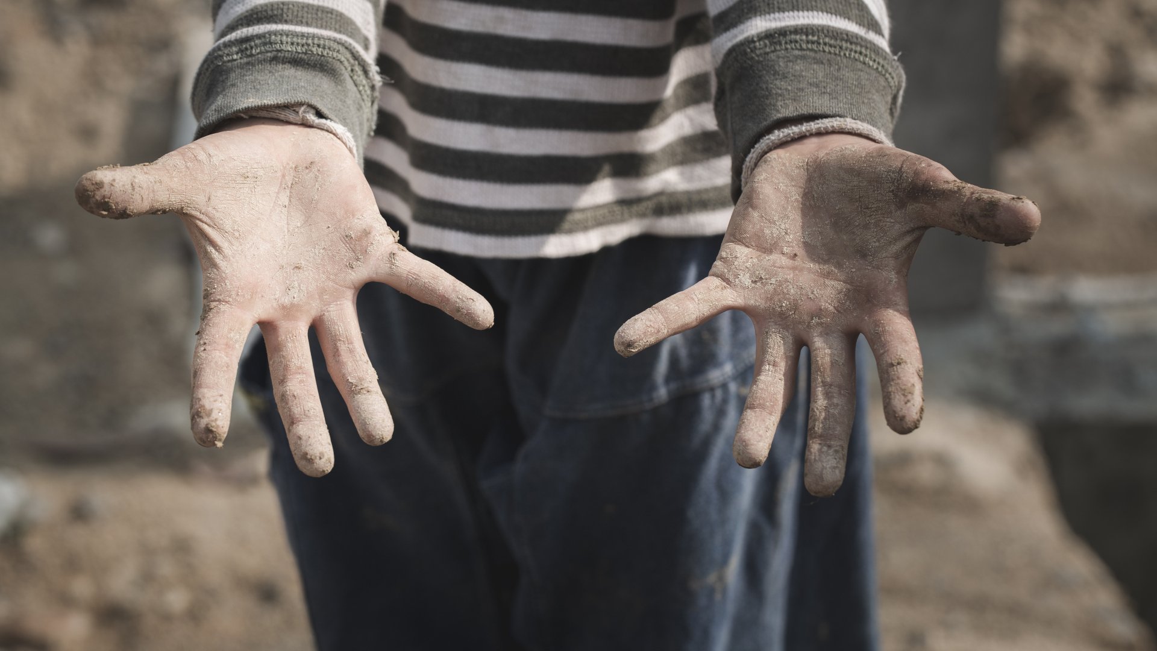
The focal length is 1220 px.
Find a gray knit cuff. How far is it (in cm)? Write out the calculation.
Position in the image: (803, 88)
Opposite edges: (715, 106), (898, 67)
Size in pixels = sqrt((898 - 715)^2 + (106 - 67)^2) = 187 px
Actual size: about 6.9 cm
Depth = focal length * actual size / size in pixels = 1220 * 6.9 / 187 = 45.0 cm
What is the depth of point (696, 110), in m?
0.52
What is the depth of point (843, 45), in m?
0.45
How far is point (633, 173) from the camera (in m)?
0.52
